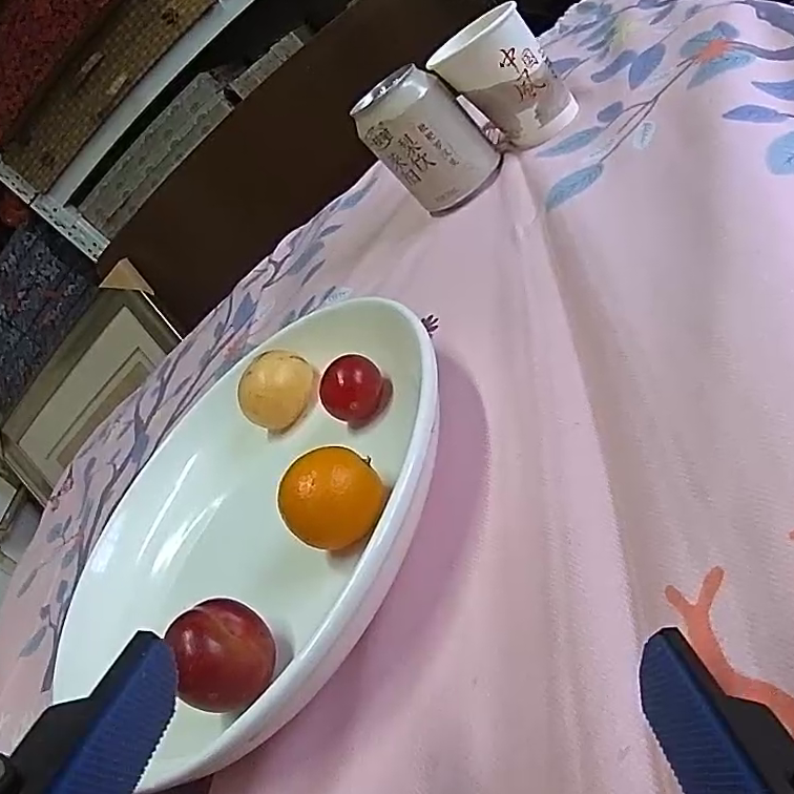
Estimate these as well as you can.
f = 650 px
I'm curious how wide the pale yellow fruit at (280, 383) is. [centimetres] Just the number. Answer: 3.9
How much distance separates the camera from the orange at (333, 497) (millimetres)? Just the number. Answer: 217
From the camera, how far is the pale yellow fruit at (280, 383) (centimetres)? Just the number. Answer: 32.7
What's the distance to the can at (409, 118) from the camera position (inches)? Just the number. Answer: 13.9
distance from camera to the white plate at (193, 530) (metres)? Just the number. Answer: 0.351
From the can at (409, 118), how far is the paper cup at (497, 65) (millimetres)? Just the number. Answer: 63
